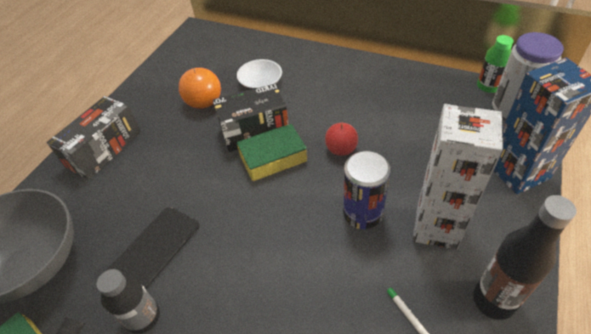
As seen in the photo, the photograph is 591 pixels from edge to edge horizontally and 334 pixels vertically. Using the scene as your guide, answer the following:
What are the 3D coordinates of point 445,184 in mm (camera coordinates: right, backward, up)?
(194, -549, -23)

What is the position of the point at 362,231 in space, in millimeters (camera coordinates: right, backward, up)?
(109, -688, -104)

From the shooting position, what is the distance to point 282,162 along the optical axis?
2.514 ft

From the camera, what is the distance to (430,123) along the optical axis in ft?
2.736

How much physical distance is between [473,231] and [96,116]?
2.247ft

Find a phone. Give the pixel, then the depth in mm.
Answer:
(156, 246), 690 mm

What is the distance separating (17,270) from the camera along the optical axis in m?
0.684

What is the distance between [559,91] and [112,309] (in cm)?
65.1

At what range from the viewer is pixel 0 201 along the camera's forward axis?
69.9 centimetres

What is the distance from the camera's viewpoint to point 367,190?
60.7cm

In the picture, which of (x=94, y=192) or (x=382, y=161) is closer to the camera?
(x=382, y=161)

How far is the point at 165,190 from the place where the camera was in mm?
771

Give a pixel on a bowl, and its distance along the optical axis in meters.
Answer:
(258,73), 0.962 meters

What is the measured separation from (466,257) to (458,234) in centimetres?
5.1

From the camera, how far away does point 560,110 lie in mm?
569

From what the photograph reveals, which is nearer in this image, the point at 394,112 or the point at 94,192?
the point at 94,192

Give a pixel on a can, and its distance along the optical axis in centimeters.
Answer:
[365,189], 60.6 centimeters

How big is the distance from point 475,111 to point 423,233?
0.694 ft

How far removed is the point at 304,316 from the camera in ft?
1.989

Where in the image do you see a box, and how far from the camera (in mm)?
[457, 173], 528 mm

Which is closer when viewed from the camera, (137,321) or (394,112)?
(137,321)
